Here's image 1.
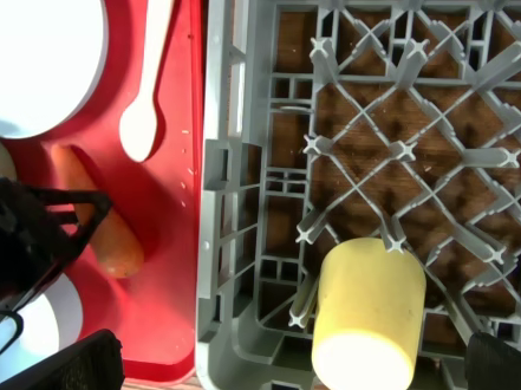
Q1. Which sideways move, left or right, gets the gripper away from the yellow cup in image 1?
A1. left

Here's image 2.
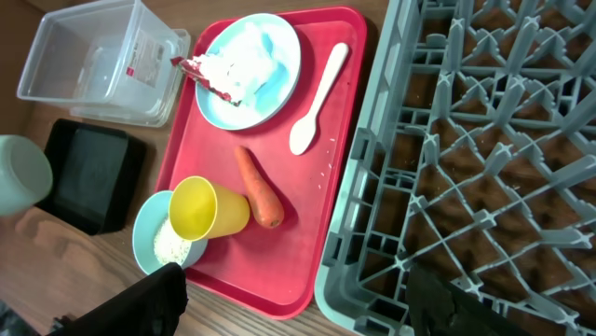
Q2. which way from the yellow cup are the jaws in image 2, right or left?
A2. right

